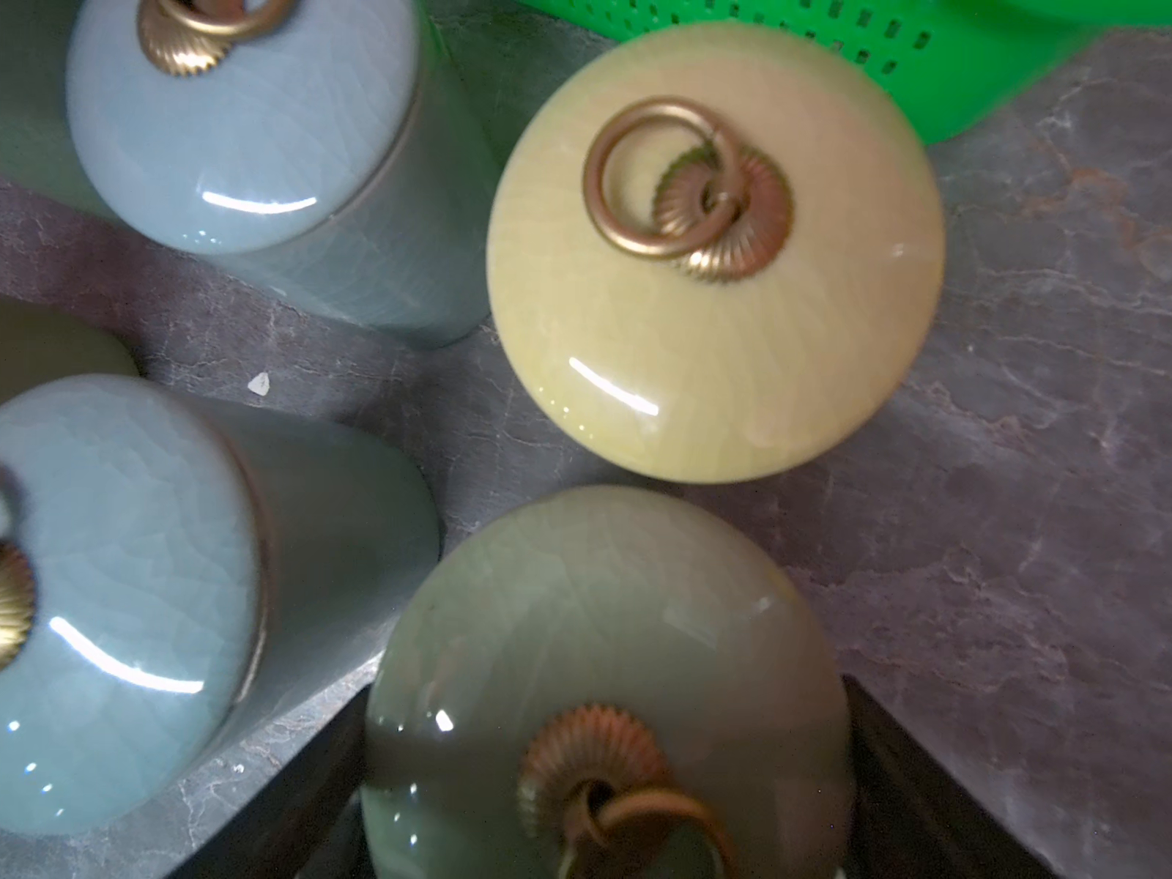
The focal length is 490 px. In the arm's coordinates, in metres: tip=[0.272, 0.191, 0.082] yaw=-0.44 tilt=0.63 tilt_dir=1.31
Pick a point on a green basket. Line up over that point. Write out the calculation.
Green basket: pixel (949, 56)
Where the gripper would land: (603, 711)
Error right in the image ≈ 0.081 m
Error up in the image ≈ 0.138 m
Image right, in the arm's axes = (cos(yaw), sin(yaw)) = (cos(-0.44), sin(-0.44)) = (0.905, -0.426)
Image up, in the arm's axes = (-sin(yaw), cos(yaw)) = (0.426, 0.905)
Move = error right × image right + error up × image up = 0.081 × (0.905, -0.426) + 0.138 × (0.426, 0.905) = (0.132, 0.090) m
Target = tip + move = (0.272, 0.191) + (0.132, 0.090) = (0.404, 0.281) m
Length of the move = √(0.132² + 0.090²) = 0.160 m
Lined up already (within 0.02 m)? 0.160 ≥ 0.02, so no
